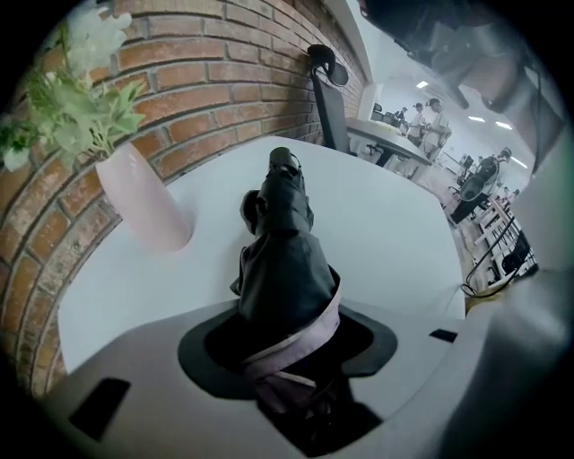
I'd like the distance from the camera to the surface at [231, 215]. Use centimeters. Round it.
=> approx. 20 centimeters
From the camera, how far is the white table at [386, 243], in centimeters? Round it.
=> approx. 17 centimeters
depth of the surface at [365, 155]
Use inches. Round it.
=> approx. 101 inches
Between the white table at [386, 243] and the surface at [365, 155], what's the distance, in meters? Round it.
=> approx. 3.36 meters
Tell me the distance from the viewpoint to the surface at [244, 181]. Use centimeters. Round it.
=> approx. 26 centimeters
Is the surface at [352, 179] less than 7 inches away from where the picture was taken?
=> nope
